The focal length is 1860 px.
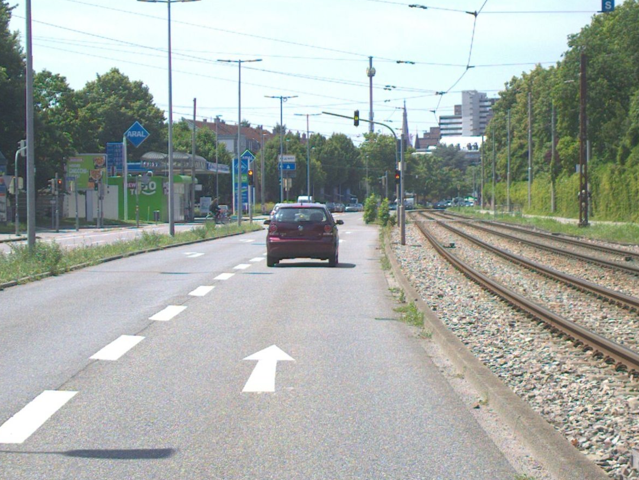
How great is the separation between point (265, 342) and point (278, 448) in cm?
879

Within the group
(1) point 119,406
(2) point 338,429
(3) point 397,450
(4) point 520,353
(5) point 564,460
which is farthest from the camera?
(4) point 520,353

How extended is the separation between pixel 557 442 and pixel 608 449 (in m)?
0.29

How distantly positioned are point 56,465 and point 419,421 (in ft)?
10.7

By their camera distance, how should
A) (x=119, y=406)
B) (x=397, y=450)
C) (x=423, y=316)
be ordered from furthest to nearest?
(x=423, y=316)
(x=119, y=406)
(x=397, y=450)

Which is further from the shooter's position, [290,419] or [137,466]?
[290,419]

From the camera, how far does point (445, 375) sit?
1646cm

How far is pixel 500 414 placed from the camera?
13.1 metres

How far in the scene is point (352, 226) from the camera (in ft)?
144

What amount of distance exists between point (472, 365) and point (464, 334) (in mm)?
3200

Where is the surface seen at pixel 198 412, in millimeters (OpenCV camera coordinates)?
(-846, 1200, 13022)

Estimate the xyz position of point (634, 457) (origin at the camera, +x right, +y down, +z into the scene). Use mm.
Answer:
(1676, 1150, 9930)

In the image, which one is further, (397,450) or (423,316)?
(423,316)

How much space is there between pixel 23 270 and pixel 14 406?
72.3 ft

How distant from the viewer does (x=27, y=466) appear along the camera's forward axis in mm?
10251

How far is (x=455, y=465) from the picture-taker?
10.5m

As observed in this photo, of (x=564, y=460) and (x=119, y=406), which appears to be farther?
(x=119, y=406)

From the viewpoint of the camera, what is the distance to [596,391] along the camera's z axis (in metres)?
14.0

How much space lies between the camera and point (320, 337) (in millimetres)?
20824

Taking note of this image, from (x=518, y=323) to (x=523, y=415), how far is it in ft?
31.9

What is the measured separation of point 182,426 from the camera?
12188 mm

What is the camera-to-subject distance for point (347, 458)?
10.7 m

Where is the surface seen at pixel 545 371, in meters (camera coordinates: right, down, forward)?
(1.90, 1.10, 15.70)
